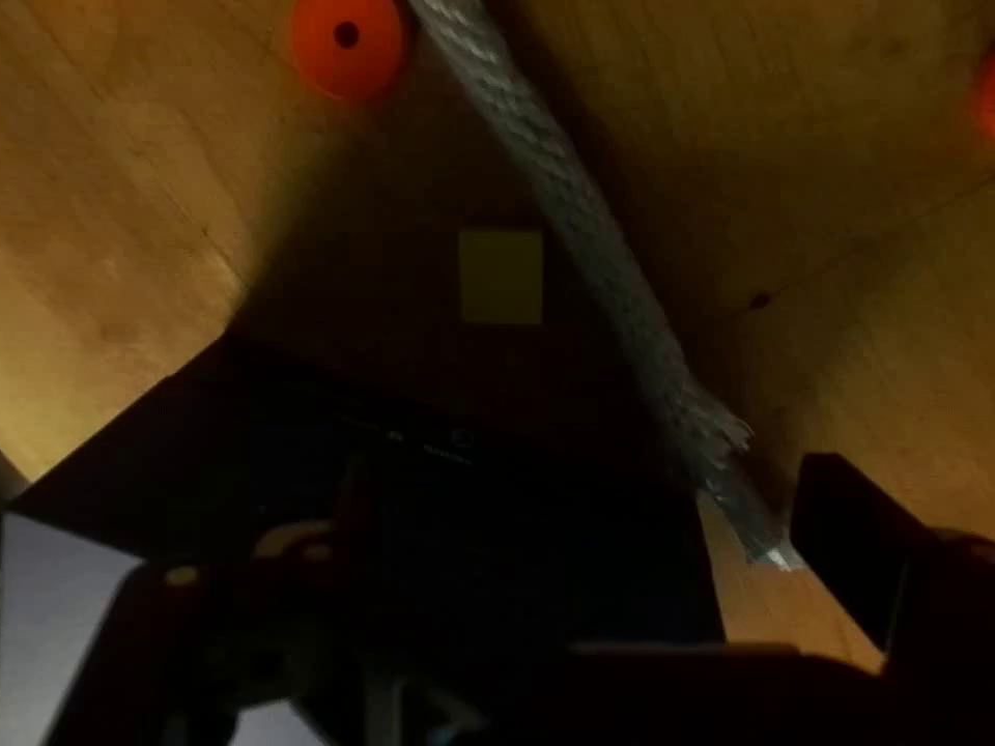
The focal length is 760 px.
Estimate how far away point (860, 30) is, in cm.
20.9
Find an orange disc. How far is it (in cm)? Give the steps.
Position in the image: (349, 32)
Edge pixels: (292, 50), (405, 50)
Apparent size = 405 - 292 = 113 px
Physical size ~ 3.4 cm
Depth = focal length * physical size / apparent size = 760 * 3.4 / 113 = 22.9 cm
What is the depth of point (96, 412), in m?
0.313
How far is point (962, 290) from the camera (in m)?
0.233
